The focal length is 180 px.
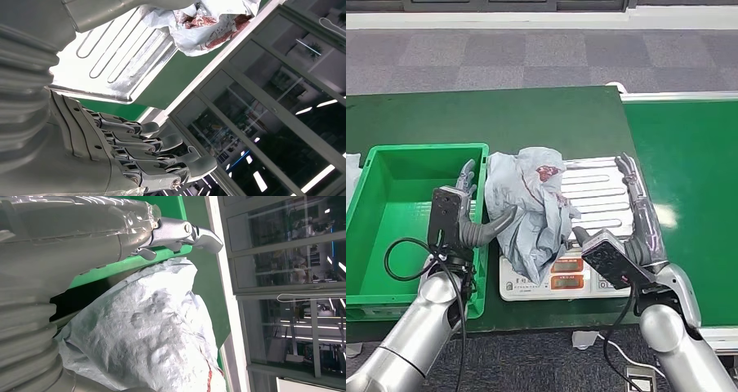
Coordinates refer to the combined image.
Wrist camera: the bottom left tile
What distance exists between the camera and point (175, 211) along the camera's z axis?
1.097 feet
